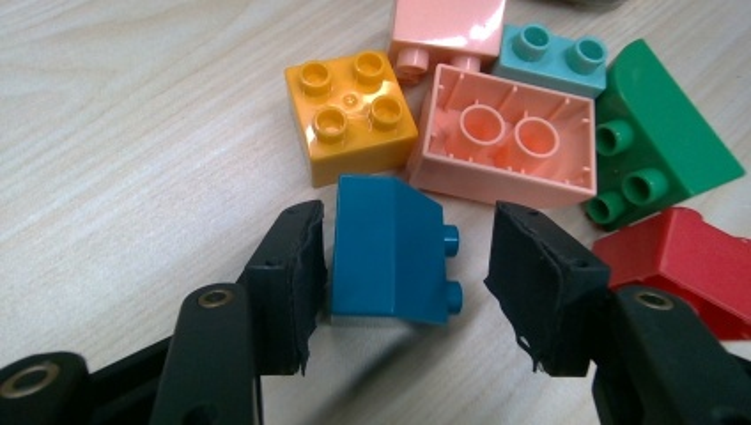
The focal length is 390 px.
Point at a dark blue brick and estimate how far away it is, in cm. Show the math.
Position in the image: (387, 248)
Edges: (394, 316), (403, 183)
Apparent size = √((403 − 394)² + (316 − 183)²) = 133 px
Physical size ≈ 3.0 cm
Distance = focal length × physical size ÷ apparent size = 390 × 3.0 ÷ 133 = 8.8 cm
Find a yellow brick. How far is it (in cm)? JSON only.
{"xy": [349, 114], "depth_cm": 10.9}
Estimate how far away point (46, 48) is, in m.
0.129
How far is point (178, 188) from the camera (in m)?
0.117
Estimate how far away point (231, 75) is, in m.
0.133
